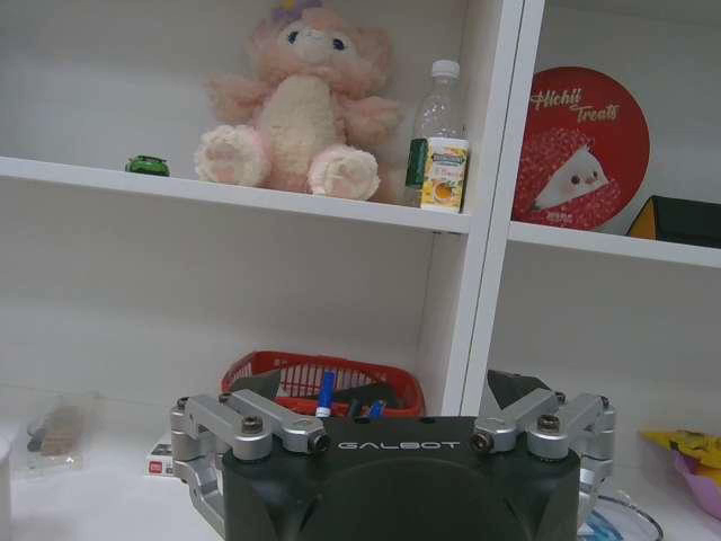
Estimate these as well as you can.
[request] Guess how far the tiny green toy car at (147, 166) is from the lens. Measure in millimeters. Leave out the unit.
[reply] 478
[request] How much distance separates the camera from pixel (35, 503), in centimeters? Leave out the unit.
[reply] 45.5
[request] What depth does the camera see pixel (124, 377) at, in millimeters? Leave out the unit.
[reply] 706
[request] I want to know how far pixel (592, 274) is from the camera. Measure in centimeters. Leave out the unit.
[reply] 67.7
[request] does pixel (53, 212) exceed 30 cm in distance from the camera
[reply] Yes.
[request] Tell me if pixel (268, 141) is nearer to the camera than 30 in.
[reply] Yes.
